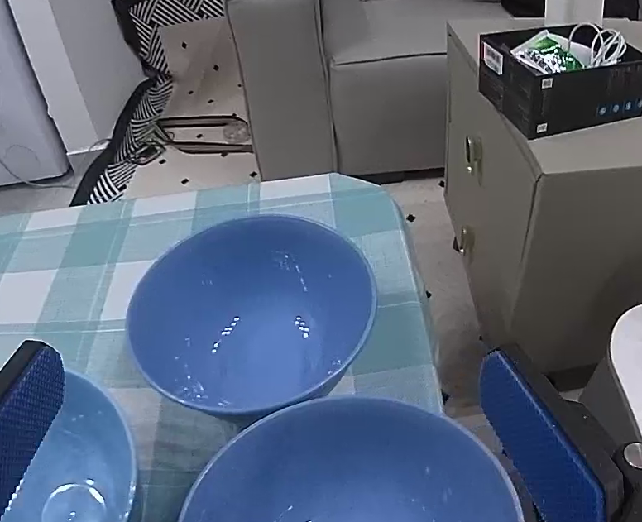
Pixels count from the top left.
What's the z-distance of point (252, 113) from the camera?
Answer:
The camera sees point (252, 113) at a depth of 42.8 inches.
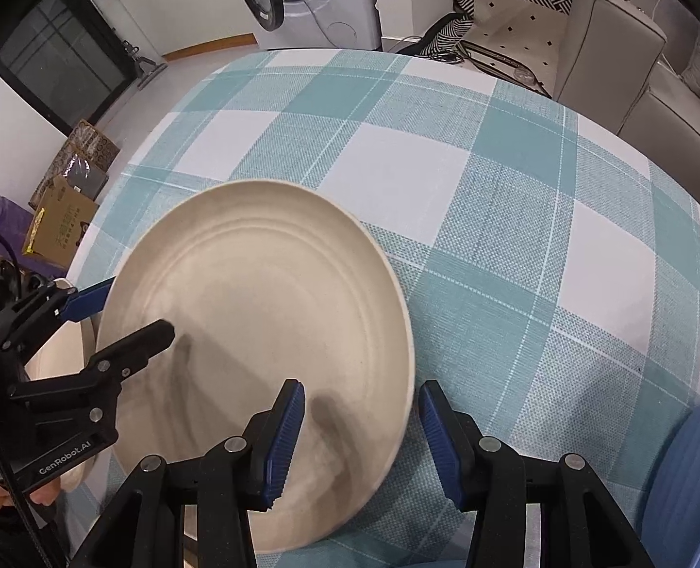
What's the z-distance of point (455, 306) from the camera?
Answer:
The camera sees point (455, 306) at a depth of 5.5 inches.
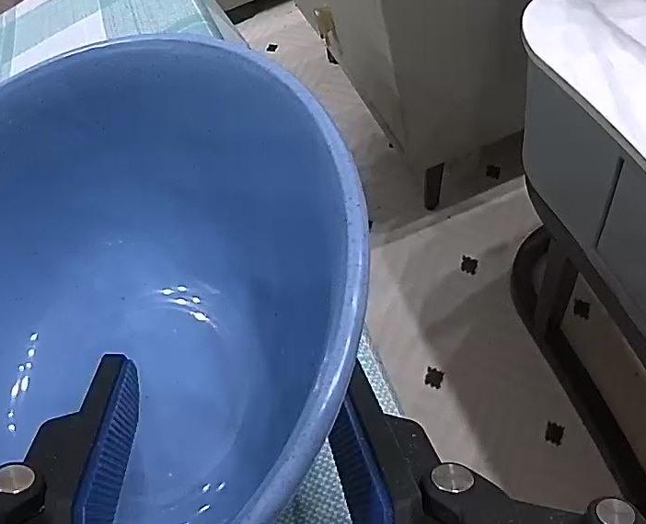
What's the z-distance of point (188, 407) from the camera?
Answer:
The camera sees point (188, 407) at a depth of 6.5 inches.
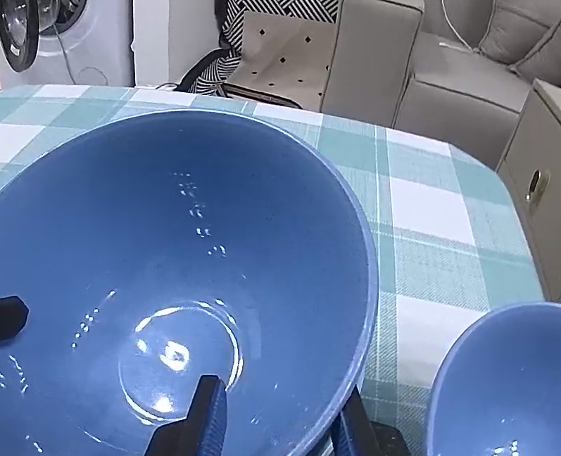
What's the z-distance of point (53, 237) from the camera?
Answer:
The camera sees point (53, 237) at a depth of 7.2 inches.
